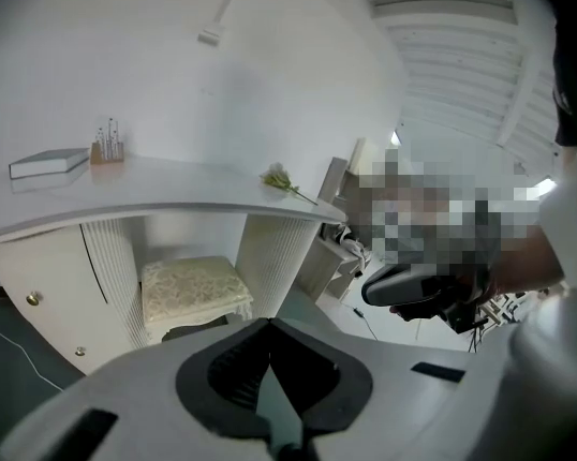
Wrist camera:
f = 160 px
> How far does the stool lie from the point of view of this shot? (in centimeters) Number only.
45.8
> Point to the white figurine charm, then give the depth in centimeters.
Not visible.
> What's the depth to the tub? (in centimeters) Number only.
Not in view.
